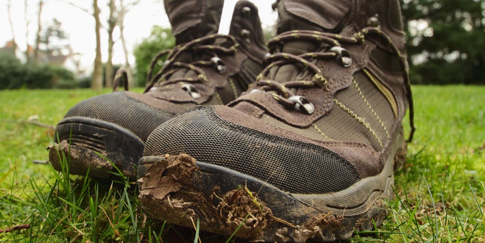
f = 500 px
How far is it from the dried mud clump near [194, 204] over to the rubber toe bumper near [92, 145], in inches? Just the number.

4.9

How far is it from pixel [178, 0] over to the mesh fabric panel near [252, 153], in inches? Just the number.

10.4

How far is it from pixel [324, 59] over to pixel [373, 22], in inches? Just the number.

2.0

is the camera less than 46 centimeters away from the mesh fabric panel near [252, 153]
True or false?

True.

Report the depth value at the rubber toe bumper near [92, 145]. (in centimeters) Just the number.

35.9

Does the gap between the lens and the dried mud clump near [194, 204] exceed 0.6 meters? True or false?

False.

